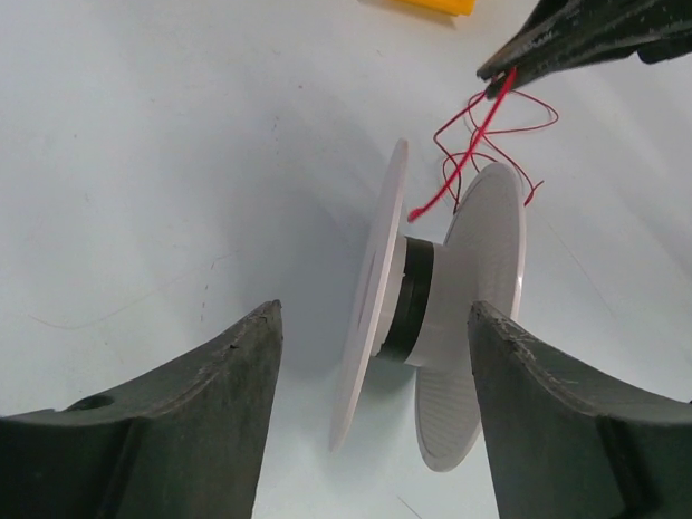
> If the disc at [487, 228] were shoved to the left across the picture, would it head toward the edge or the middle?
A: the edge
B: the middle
B
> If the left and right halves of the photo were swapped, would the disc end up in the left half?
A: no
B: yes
B
